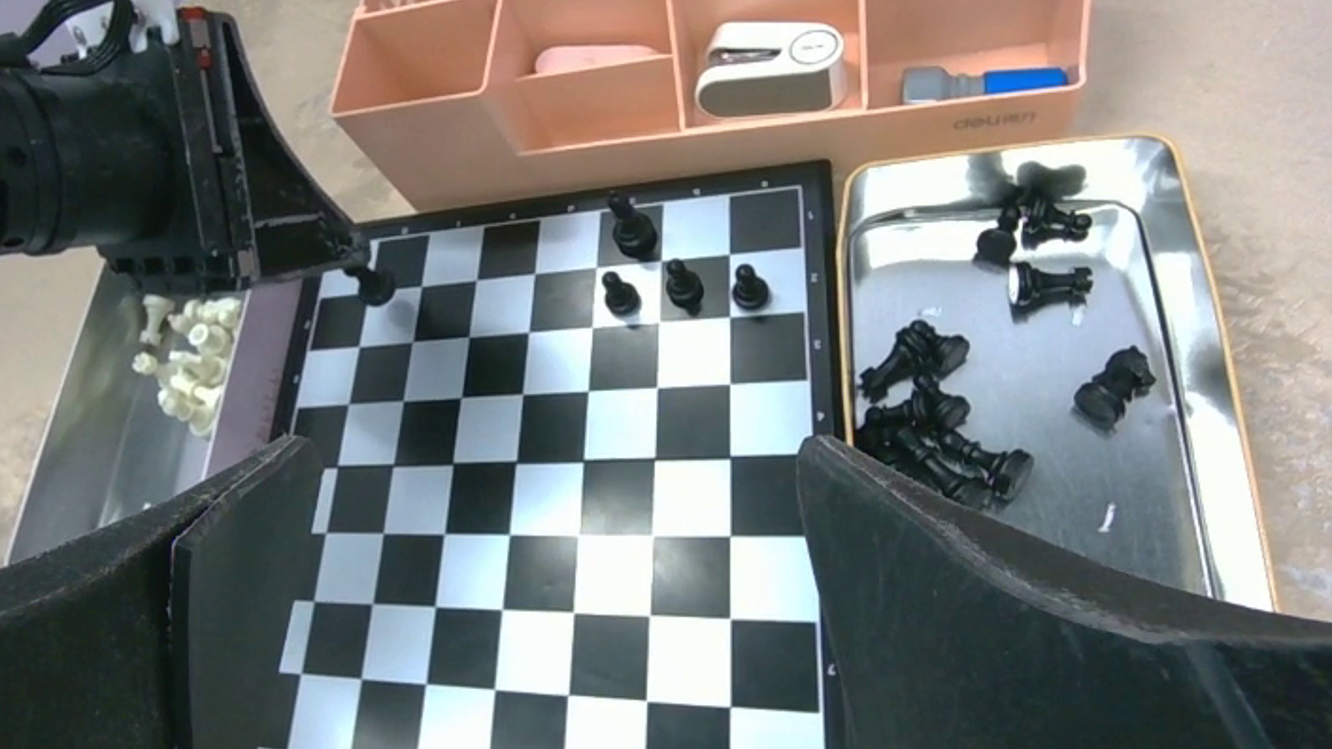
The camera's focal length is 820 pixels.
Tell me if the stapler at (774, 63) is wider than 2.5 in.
no
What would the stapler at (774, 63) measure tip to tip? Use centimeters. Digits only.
6.0
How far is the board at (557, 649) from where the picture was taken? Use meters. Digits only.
0.329
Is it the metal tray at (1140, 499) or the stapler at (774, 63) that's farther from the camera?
stapler
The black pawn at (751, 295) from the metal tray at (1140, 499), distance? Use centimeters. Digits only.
16.2
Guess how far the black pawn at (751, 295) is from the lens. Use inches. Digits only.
13.9
